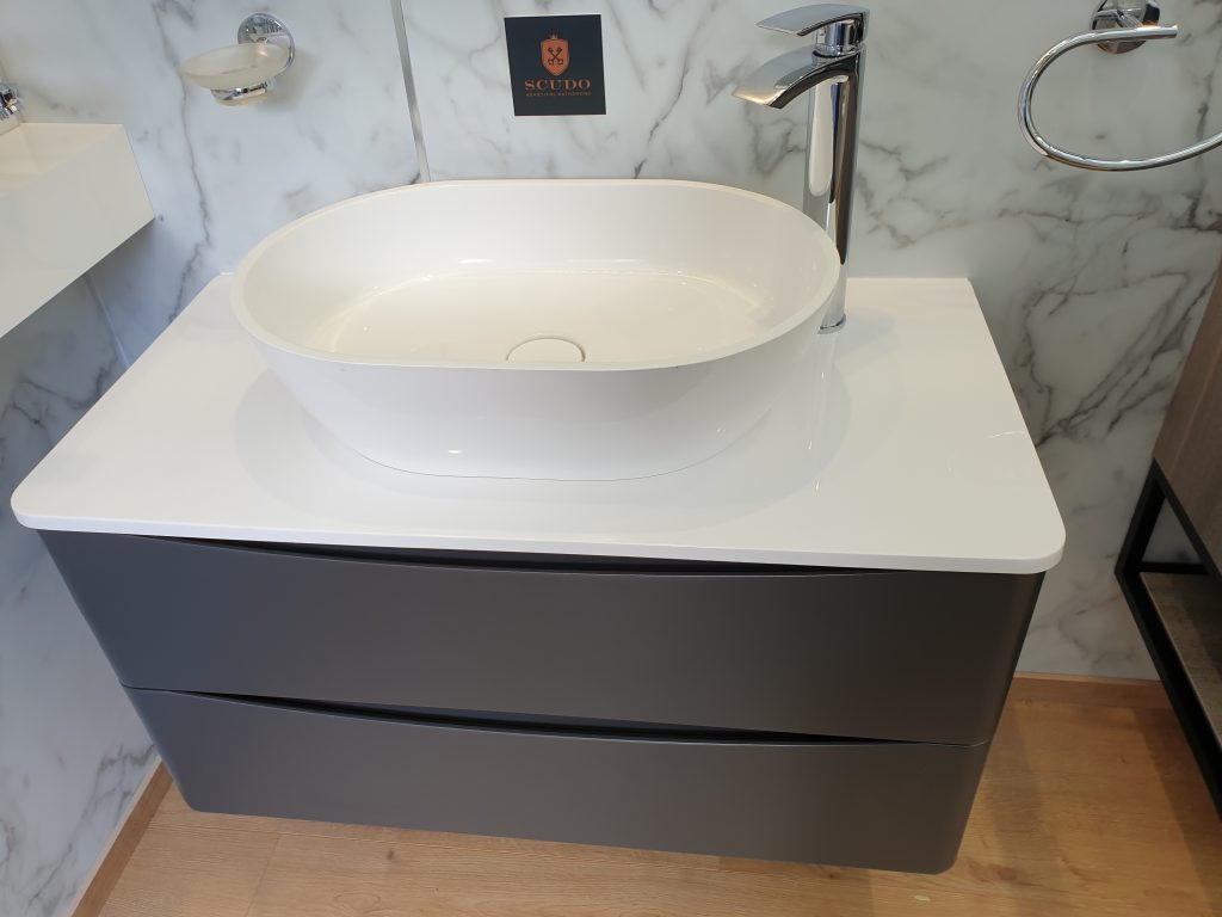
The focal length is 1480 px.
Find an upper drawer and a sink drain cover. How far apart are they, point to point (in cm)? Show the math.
Upper drawer: pixel (556, 634), depth ≈ 134.2 cm
Sink drain cover: pixel (547, 351), depth ≈ 146.2 cm
Gap across the image ≈ 26.6 cm
Depth gap = 146.2 - 134.2 = 12.0 cm
Straight-line distance = √(gap across the image² + depth gap²) = √(26.6² + 12.0²) = 29.2 cm
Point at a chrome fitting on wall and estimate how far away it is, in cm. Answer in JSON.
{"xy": [245, 61], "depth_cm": 147.8}
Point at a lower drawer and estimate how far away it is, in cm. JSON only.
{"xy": [575, 782], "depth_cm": 146.9}
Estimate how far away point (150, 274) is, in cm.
170.9
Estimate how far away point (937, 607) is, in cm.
127.4
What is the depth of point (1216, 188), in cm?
150.6
